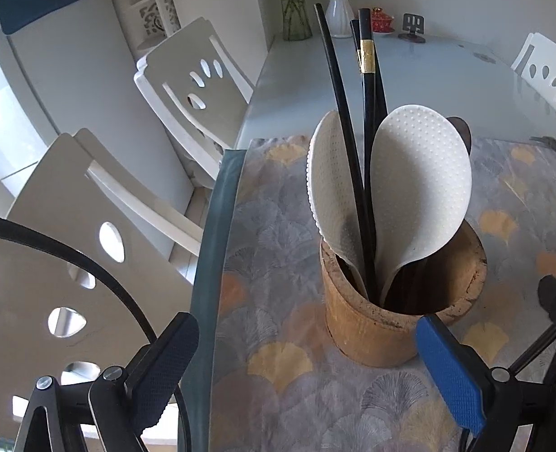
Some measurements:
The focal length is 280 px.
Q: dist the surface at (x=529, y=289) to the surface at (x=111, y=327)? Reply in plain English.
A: distance from the surface at (x=529, y=289) to the surface at (x=111, y=327) is roughly 496 mm
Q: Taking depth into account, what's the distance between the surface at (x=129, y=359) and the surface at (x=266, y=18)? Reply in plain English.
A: Measured point to point, the surface at (x=129, y=359) and the surface at (x=266, y=18) are 884 mm apart.
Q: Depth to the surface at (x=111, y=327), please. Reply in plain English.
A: From where the picture was taken, the surface at (x=111, y=327) is about 284 mm away.
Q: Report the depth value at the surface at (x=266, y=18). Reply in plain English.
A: The distance between the lens and the surface at (x=266, y=18) is 660 mm.
